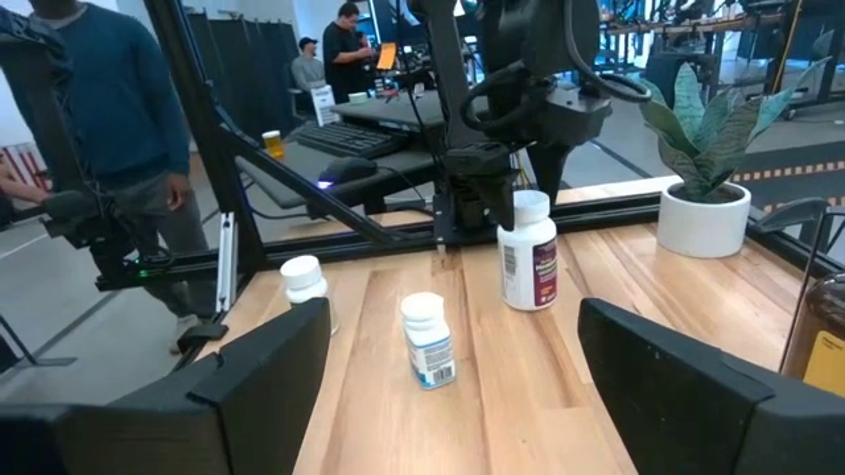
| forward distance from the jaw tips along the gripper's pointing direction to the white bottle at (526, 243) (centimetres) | 33 |
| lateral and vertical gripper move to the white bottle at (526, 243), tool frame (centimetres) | right by 10, down by 11 |
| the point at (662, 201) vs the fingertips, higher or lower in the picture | higher |
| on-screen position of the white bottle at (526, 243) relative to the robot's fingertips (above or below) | above |
